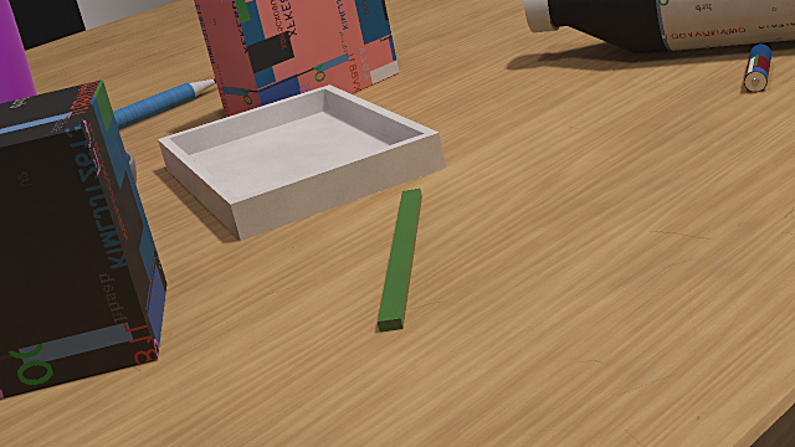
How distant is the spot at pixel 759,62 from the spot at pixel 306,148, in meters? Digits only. 0.22
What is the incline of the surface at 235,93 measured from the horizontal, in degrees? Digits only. 90
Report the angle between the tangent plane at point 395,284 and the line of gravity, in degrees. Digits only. 90
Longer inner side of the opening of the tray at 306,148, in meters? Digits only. 0.13
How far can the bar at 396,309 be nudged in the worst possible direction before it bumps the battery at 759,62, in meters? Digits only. 0.16
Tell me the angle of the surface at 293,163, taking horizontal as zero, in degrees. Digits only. 0
